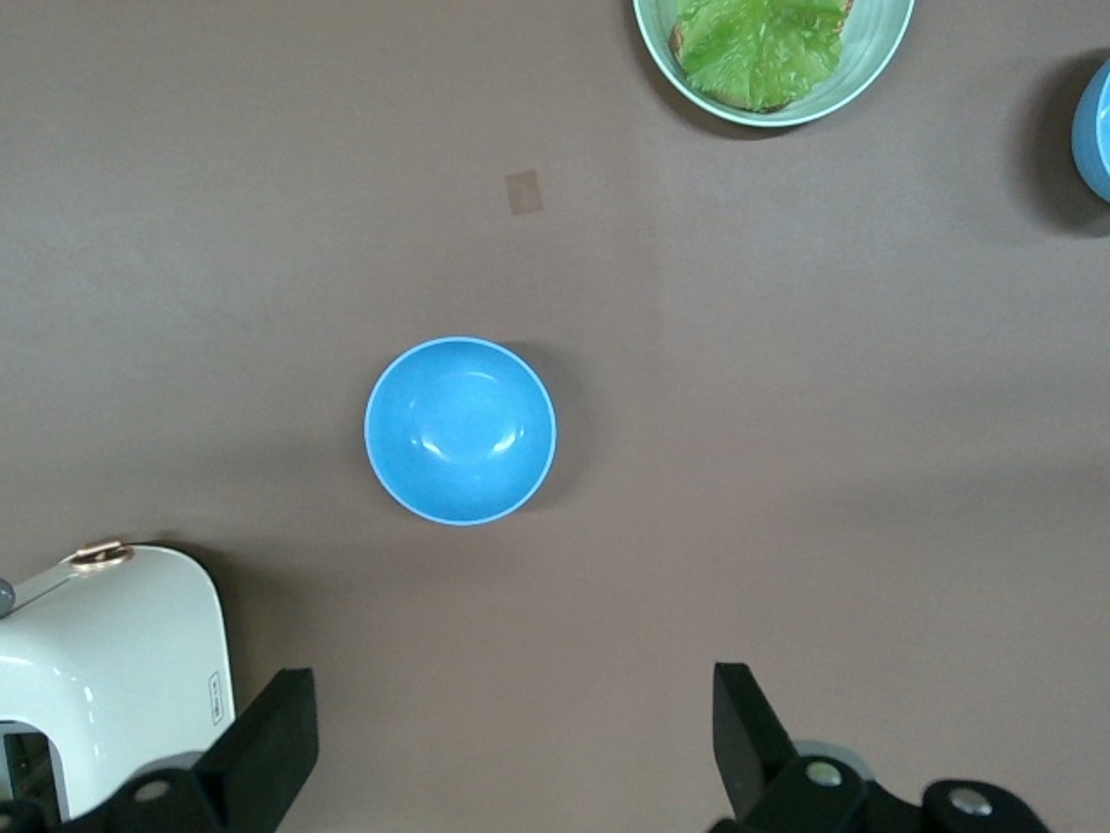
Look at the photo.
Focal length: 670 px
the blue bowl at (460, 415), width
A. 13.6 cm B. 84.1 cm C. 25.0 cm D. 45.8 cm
A
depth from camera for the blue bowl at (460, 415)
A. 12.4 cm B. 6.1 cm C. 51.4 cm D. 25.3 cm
C
